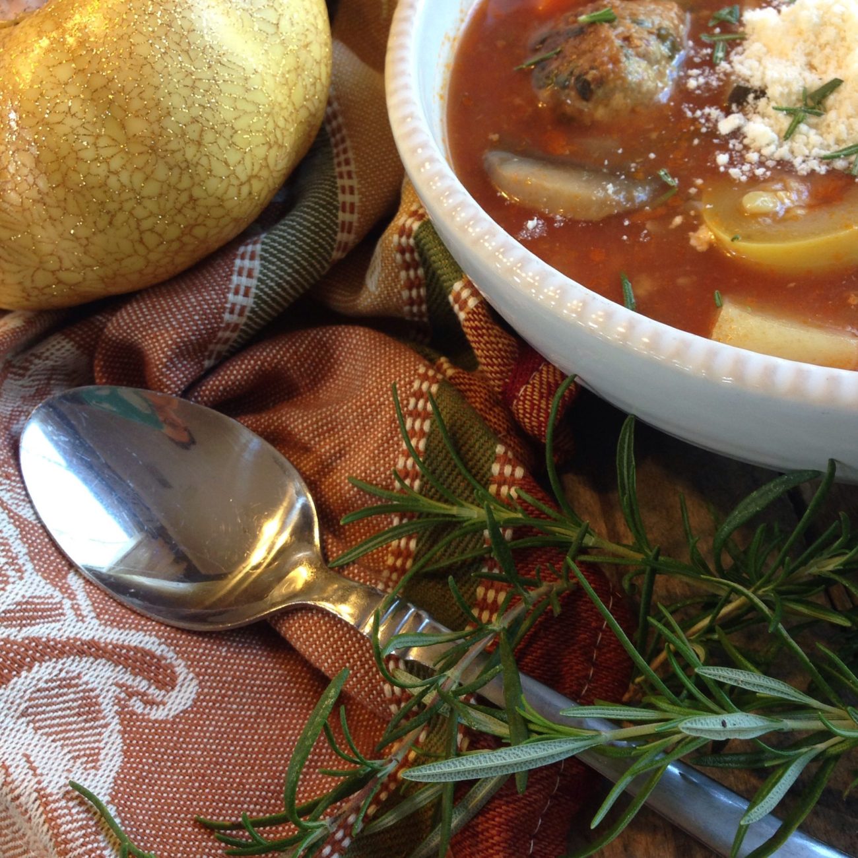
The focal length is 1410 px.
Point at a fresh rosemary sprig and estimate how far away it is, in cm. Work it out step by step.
Location: (808, 105)
Edges: (783, 132), (839, 78)
Apparent size = sqrt((839 - 783)^2 + (132 - 78)^2) = 78 px
Physical size: about 1.7 cm
Distance from the camera = focal length * physical size / apparent size = 1410 * 1.7 / 78 = 30.7 cm
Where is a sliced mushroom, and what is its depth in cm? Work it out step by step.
Location: (565, 187)
Edges: (486, 171), (651, 199)
Apparent size = sqrt((651 - 486)^2 + (199 - 171)^2) = 167 px
Physical size: about 3.6 cm
Distance from the camera = focal length * physical size / apparent size = 1410 * 3.6 / 167 = 30.4 cm
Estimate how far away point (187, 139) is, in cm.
30.7
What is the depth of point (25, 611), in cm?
29.8
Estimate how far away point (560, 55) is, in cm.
32.5
